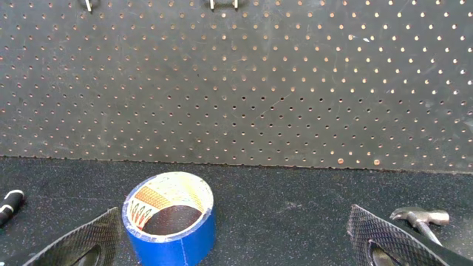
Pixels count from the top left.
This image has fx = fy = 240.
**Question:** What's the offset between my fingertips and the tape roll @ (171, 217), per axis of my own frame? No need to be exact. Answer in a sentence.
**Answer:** The tape roll @ (171, 217) is 8 centimeters to the left, 15 centimeters down and 13 centimeters forward.

